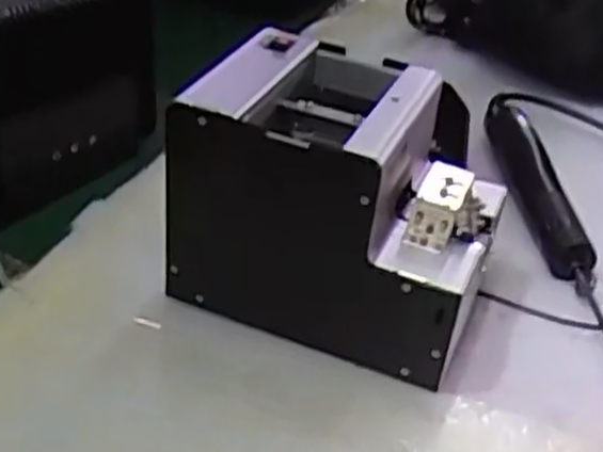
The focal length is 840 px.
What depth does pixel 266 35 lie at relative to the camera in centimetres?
52.7

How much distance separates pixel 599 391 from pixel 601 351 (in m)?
0.040

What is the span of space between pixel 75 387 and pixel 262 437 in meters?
0.108

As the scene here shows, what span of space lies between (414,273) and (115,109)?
31.8 cm

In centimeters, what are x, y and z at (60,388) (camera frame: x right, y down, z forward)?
(-13.4, 9.0, 46.9)

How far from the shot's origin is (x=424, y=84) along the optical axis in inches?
19.91

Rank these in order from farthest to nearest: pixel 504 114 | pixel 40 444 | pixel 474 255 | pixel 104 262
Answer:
pixel 504 114, pixel 104 262, pixel 474 255, pixel 40 444

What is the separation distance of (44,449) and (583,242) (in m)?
0.369

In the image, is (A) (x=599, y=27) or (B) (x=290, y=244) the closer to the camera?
(B) (x=290, y=244)

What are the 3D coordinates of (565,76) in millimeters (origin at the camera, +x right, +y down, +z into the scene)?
(242, -137, 772)

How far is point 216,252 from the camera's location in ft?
1.591

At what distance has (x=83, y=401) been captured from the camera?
0.463m

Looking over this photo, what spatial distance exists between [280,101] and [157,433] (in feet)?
0.661

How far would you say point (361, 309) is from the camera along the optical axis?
48.1 cm

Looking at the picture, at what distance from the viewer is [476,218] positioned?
50.5 cm

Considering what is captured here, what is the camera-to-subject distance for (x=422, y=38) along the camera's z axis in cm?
96.5

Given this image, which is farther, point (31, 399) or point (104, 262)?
point (104, 262)

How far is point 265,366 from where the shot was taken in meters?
0.503

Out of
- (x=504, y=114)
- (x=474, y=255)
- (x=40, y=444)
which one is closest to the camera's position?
(x=40, y=444)

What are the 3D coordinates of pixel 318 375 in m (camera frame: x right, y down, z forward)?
(0.010, 0.089, 0.499)

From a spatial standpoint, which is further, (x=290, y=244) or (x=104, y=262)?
(x=104, y=262)

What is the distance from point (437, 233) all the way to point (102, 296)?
0.209 metres

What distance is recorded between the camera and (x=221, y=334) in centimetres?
52.0
